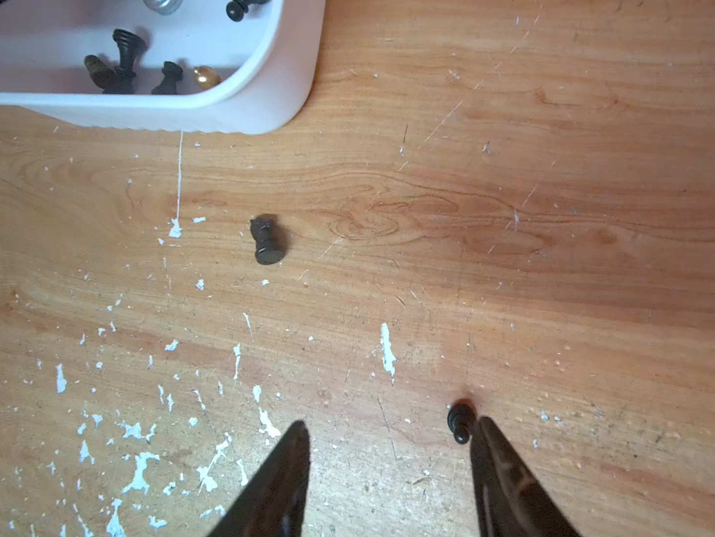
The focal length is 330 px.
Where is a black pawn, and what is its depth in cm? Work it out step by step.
Pixel: (460, 421)
Edge pixels: (454, 438), (467, 398)
Size in pixels = √((467 − 454)² + (438 − 398)²) = 42 px
Physical size ≈ 2.3 cm
Depth = focal length × physical size ÷ size in pixels = 330 × 2.3 ÷ 42 = 18.1 cm
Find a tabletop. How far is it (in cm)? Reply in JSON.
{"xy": [595, 216], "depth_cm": 18.4}
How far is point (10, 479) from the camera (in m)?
0.25
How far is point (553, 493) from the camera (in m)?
0.17
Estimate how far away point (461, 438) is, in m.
0.17
